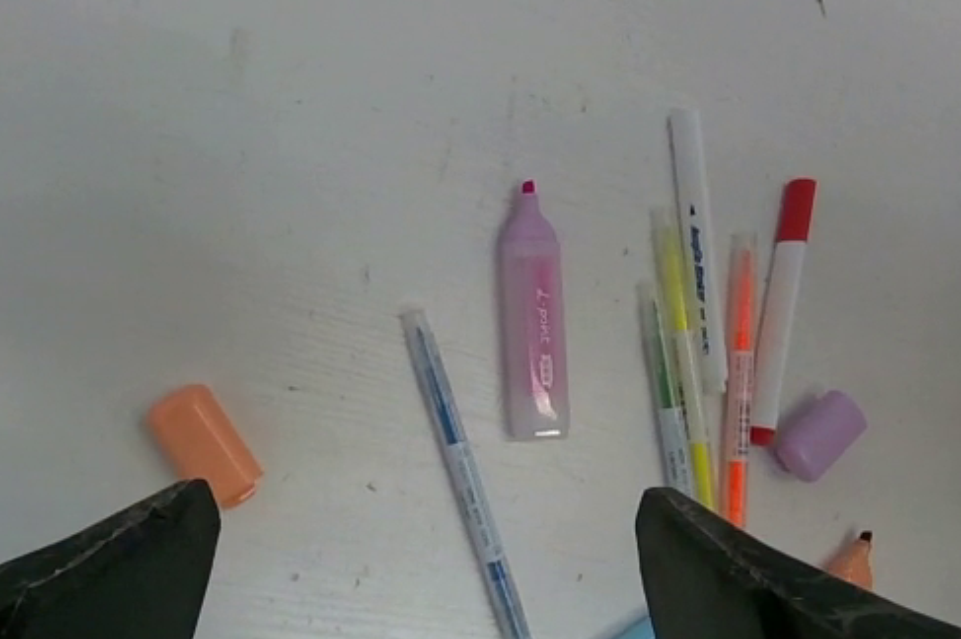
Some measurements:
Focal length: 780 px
The breadth of the pink highlighter is about twenty-three millimetres.
The distance from the light-blue marker at (429,367) to the yellow pen at (665,229) is one hundred twenty-three millimetres.
The real width of the purple cap is roughly twenty-five millimetres.
The actual length of the pink highlighter is close to one hundred two millimetres.
In the real scene, the pink highlighter at (537,399) and the orange pen at (735,452) are separated by ninety-seven millimetres, point to point.
Lengthwise, the purple cap comes in at around forty-three millimetres.
